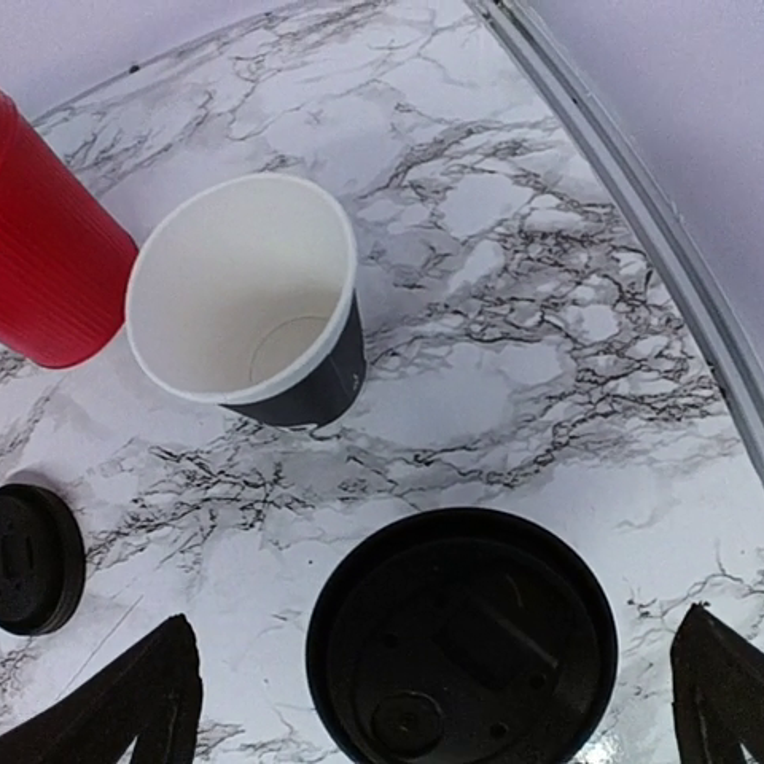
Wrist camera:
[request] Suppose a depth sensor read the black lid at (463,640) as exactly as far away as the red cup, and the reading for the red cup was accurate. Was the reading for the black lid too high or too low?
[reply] too high
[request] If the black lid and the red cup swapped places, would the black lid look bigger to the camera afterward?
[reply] no
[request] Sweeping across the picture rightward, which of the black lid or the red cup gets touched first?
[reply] the red cup
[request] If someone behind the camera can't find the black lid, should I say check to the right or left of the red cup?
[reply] right
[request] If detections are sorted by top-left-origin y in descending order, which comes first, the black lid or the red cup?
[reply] the black lid
